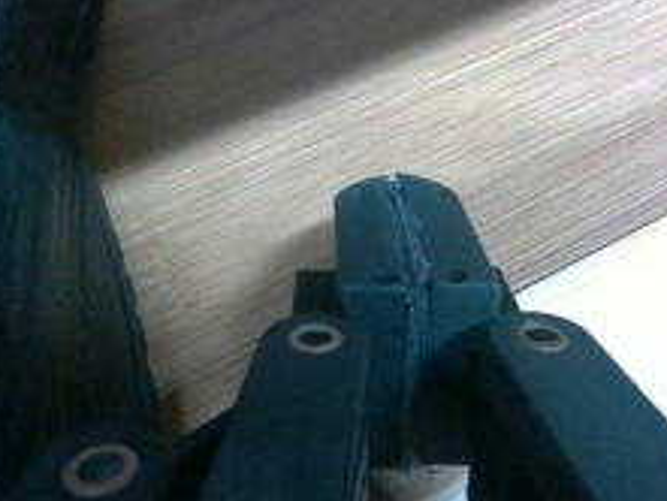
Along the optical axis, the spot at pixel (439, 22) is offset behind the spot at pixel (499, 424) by 7.7 cm.
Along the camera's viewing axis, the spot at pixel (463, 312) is 7.5 cm out.
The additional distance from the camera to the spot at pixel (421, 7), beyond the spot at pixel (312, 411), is 8.6 cm.
